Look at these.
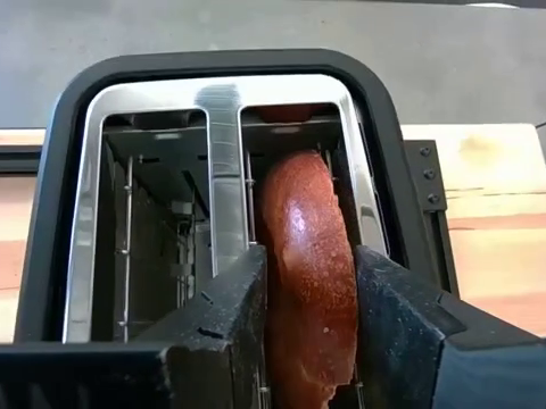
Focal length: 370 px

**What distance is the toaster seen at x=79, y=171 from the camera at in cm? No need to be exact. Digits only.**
12

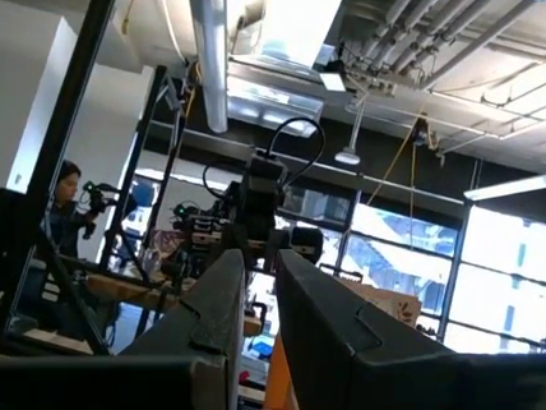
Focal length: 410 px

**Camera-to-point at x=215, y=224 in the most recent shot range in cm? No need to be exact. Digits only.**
56

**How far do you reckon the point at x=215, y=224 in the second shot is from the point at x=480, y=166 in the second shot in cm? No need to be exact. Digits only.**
460

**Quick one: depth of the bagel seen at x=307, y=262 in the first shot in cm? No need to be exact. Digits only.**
10

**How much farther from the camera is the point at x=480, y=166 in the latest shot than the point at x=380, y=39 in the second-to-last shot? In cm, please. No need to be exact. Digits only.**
319

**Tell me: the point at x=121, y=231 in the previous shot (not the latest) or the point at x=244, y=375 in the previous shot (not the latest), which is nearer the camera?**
point at x=244, y=375 in the previous shot (not the latest)

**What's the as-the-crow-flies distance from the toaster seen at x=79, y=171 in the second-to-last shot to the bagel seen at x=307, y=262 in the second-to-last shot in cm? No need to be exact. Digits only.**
8

